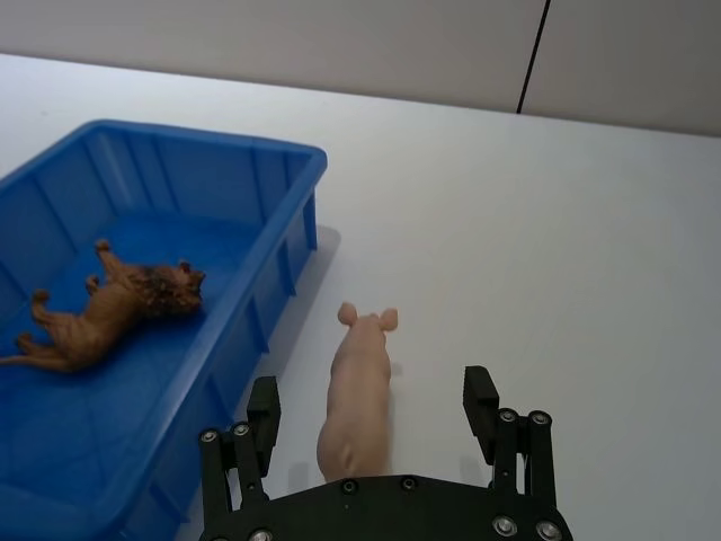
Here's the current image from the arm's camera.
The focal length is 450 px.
Operator: hey which is further back, the surface at (306,36) or the surface at (596,178)
Answer in JSON.
Robot: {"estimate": "surface at (306,36)"}
Operator: Let me know the depth of the surface at (453,96). Report lengths in inches. Round it. Answer in JSON.
Robot: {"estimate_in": 20}
Operator: Work out how far the surface at (310,337) is from the camera's viewpoint. Report lengths in inches. Round it. Answer in JSON.
Robot: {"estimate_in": 11}
Operator: From the camera, how far is the surface at (347,170)? Report lengths in inches. Round it. Answer in JSON.
Robot: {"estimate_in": 16}
Operator: Depth estimate for the surface at (498,422), please. Report lengths in inches. Round it. Answer in JSON.
Robot: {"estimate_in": 6}
Operator: Say the depth of the surface at (533,95). Report lengths in inches. Round it. Answer in JSON.
Robot: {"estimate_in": 19}
Operator: Judging from the image, how far is the surface at (498,422) from the surface at (306,36)? Report lengths in inches. Round it. Answer in JSON.
Robot: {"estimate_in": 19}
